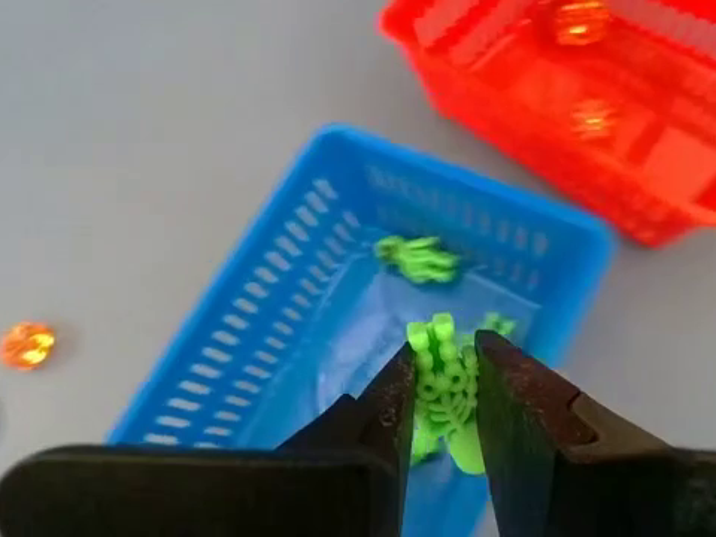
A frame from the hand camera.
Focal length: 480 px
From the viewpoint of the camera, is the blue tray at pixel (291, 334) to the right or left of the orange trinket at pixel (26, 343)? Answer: right
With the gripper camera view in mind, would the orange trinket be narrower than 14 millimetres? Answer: no
